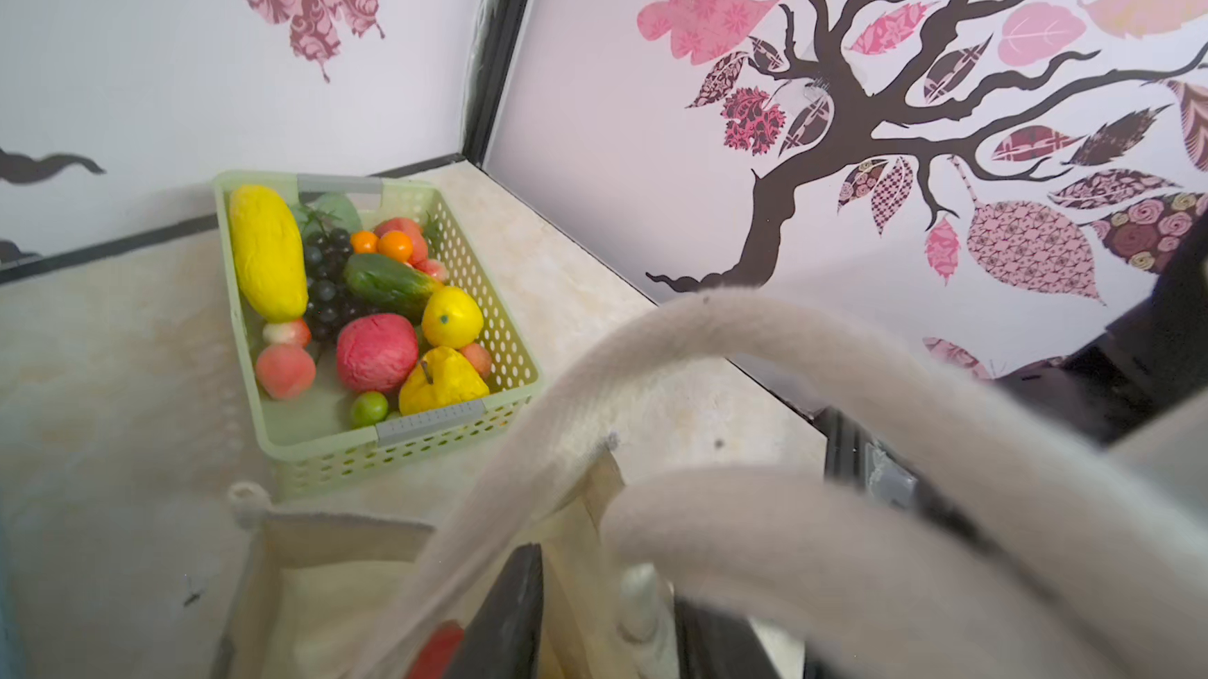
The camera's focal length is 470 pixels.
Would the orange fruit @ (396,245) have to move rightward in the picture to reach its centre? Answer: yes
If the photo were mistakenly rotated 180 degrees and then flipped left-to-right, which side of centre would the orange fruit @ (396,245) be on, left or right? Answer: left
